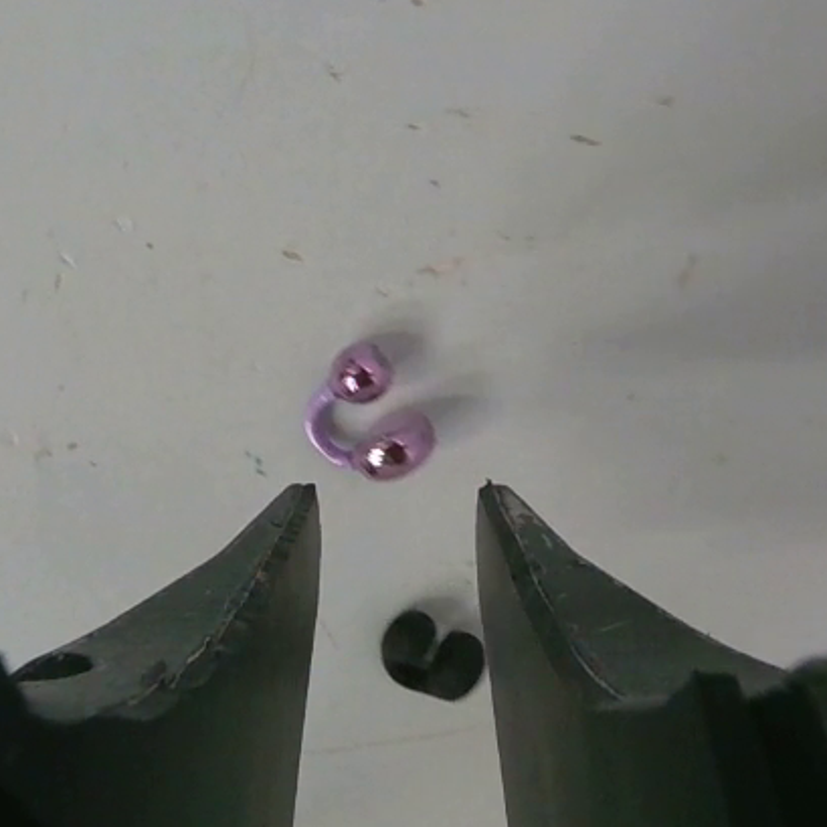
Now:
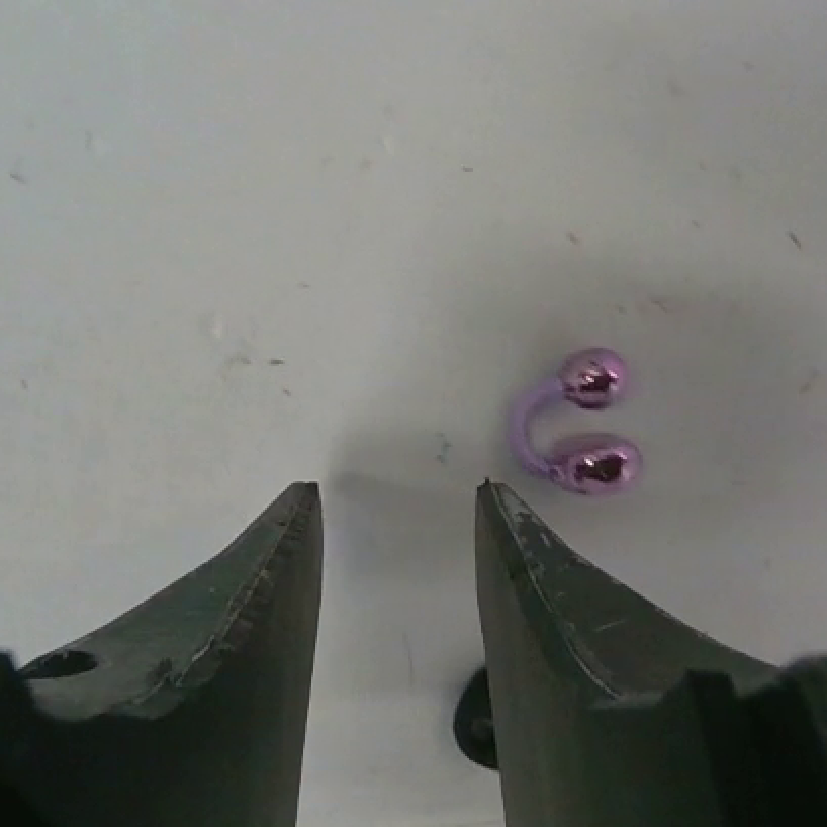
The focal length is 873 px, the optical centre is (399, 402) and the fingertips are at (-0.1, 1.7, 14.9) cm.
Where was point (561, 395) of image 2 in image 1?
[337, 396]
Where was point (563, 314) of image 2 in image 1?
[304, 328]
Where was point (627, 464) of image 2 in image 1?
[410, 447]
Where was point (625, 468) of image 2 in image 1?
[409, 451]
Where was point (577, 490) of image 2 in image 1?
[374, 477]
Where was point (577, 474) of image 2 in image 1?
[361, 467]
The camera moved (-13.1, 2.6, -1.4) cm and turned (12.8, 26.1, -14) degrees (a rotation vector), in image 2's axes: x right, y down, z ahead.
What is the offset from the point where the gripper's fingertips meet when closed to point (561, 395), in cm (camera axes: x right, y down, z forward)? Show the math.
Same point in image 1: (337, 396)
Lens distortion: small
Corrected for the turn = (337, 396) rotated by (-12.8, -26.1, 14) degrees = (-135, 537)
Shift in x = -135 - 561 = -696 px
Pixels from centre = -135 - 399 = -534 px
Depth = (focal length × move right - pixels from centre × move ahead) / shift = (873 × (-13.1) - (-534) × (-1.4)) / (-696) = (-11436.3 - 747.6) / (-696) = -12183.9 / (-696) = 17.5 cm
Right of the camera = (x - centre x) × depth / focal length = (561 - 399) × 17.5 / 873 = 3.2 cm
Down from the camera = (y - centre y) × depth / focal length = (395 - 402) × 17.5 / 873 = -0.1 cm
From the fingertips = (right, down, depth) - fingertips = (3.2, -0.1, 17.5) - (-0.1, 1.7, 14.9) = (3.3, -1.8, 2.6) cm
Is that point where the fingertips would close? no
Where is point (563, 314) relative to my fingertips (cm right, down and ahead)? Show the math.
Same point in image 1: (304, 328)
Lens distortion: small
Corrected for the turn = (304, 328) rotated by (-12.8, -26.1, 14) degrees = (-151, 450)
Shift in x = -151 - 563 = -714 px
Pixels from centre = -151 - 399 = -550 px
Depth = (focal length × move right - pixels from centre × move ahead) / shift = (873 × (-13.1) - (-550) × (-1.4)) / (-714) = (-11436.3 - 770) / (-714) = -12206.3 / (-714) = 17.1 cm
Right of the camera = (x - centre x) × depth / focal length = (563 - 399) × 17.1 / 873 = 3.2 cm
Down from the camera = (y - centre y) × depth / focal length = (314 - 402) × 17.1 / 873 = -1.7 cm
From the fingertips = (right, down, depth) - fingertips = (3.2, -1.7, 17.1) - (-0.1, 1.7, 14.9) = (3.3, -3.4, 2.2) cm
Is that point where the fingertips would close? no
